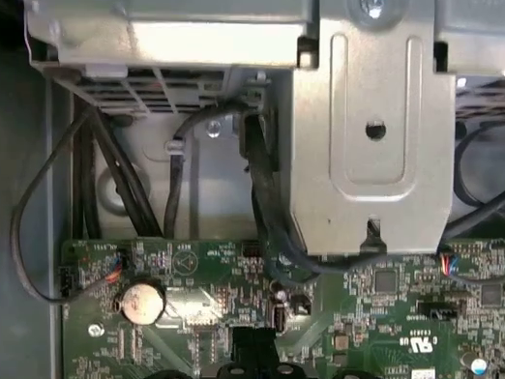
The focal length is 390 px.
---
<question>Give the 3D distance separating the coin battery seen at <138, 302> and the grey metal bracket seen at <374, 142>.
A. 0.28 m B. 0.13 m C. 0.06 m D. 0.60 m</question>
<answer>B</answer>
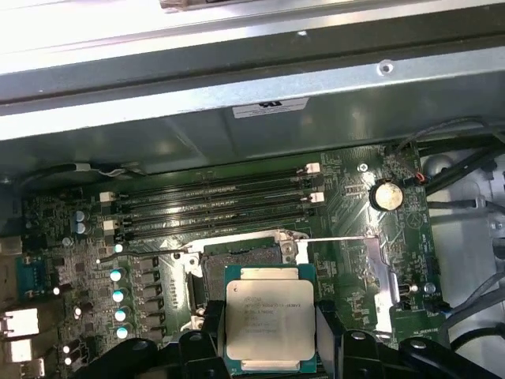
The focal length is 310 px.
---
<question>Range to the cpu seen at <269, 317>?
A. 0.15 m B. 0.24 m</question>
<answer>A</answer>
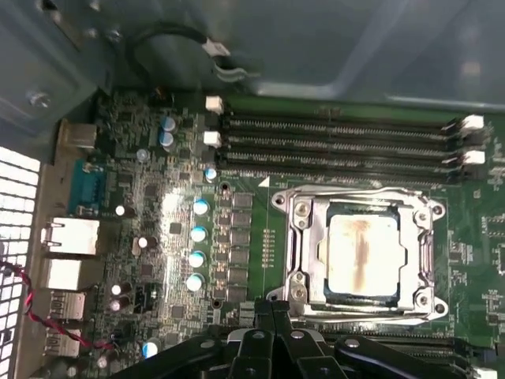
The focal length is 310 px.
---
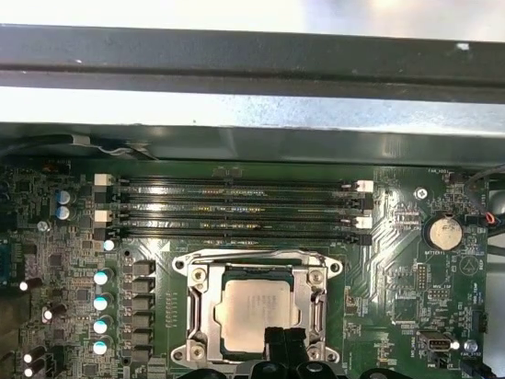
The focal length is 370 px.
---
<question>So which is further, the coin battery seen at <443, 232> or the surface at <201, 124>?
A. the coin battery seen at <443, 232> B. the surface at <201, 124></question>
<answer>A</answer>
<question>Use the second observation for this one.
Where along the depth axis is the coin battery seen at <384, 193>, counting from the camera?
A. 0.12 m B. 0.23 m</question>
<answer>B</answer>
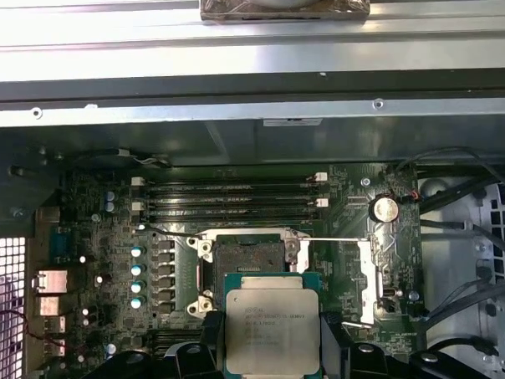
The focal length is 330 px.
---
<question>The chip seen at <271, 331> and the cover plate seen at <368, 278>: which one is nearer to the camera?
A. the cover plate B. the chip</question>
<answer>B</answer>
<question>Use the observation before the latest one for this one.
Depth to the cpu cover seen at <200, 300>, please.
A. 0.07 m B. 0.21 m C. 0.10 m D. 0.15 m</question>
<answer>B</answer>
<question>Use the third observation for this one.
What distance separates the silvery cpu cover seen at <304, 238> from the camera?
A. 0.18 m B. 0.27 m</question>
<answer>A</answer>
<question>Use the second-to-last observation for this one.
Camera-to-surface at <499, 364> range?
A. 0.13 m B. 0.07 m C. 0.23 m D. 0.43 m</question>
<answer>C</answer>
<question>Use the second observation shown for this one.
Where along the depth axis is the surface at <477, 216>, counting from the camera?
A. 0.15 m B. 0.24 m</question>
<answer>B</answer>
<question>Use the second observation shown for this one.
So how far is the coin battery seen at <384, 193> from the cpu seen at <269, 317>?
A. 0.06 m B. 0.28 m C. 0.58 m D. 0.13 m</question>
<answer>D</answer>
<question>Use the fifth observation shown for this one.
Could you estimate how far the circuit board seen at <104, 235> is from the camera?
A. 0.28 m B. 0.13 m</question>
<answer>A</answer>
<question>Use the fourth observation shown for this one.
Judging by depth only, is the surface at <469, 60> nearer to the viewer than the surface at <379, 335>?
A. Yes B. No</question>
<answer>A</answer>
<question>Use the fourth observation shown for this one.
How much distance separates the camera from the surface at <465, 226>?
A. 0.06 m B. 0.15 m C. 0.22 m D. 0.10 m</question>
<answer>C</answer>
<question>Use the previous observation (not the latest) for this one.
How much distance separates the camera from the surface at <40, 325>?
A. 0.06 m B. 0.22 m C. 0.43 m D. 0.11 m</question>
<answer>B</answer>
